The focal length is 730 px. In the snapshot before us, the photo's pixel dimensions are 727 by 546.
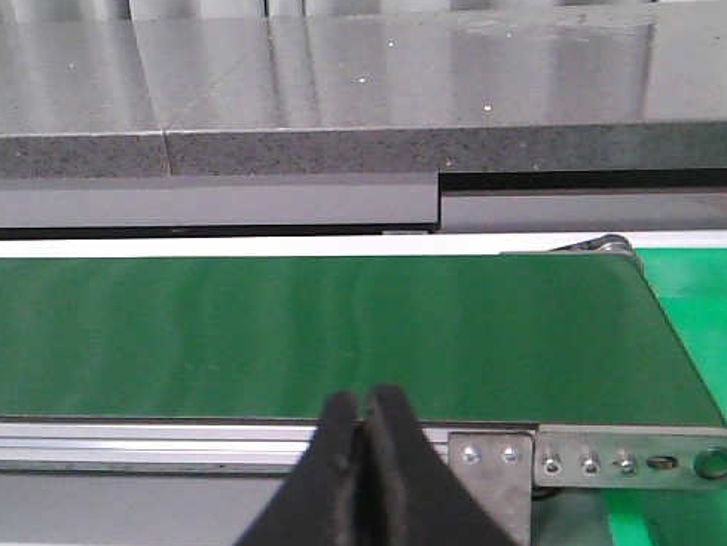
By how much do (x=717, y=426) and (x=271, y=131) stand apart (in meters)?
0.394

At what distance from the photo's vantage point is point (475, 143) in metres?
0.568

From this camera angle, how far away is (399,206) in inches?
24.19

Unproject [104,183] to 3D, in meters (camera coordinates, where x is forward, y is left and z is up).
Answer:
(0.620, 0.220, 0.076)

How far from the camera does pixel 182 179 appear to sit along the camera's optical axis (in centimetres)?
61.0

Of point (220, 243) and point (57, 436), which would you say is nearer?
point (57, 436)

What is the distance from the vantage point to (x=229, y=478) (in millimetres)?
369

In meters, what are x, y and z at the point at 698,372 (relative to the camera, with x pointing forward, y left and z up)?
(0.321, -0.144, -0.043)

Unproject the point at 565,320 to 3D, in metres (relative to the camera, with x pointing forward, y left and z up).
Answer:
(0.361, -0.099, -0.023)

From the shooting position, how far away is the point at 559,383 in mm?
316

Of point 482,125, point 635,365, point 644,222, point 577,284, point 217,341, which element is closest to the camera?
point 635,365

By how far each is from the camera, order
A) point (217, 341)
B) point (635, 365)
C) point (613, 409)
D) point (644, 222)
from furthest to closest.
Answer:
point (644, 222) > point (217, 341) > point (635, 365) > point (613, 409)

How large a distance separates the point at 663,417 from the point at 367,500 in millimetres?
235

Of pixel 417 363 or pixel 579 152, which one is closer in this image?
pixel 417 363

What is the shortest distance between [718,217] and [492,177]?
7.30 inches

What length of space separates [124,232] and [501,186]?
33.2cm

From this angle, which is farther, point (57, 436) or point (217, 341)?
point (217, 341)

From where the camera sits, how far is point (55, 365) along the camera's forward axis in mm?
346

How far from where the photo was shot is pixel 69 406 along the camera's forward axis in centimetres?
31.6

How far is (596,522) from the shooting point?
1.113 feet

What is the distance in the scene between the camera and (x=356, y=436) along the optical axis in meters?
0.097

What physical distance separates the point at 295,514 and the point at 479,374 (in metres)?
0.252

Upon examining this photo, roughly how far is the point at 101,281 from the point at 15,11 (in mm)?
897
